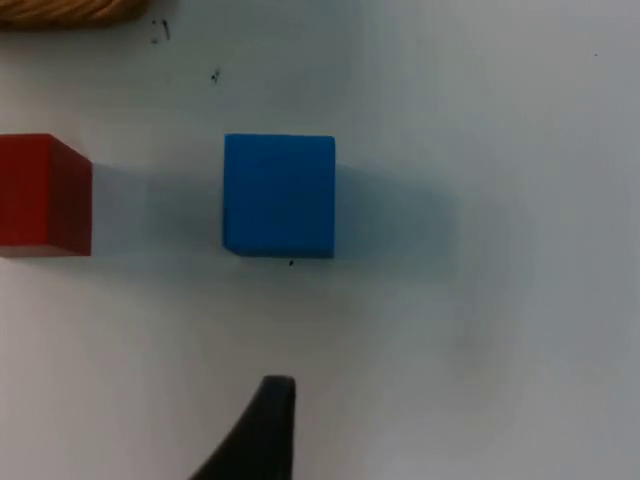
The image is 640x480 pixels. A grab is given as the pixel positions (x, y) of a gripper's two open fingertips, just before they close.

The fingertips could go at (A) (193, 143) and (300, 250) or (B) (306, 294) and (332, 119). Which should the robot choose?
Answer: B

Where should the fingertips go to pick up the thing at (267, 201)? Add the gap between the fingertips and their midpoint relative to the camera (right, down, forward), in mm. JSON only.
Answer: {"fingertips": [[211, 204], [357, 204]], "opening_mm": 71, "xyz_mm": [-17, -26, 297]}

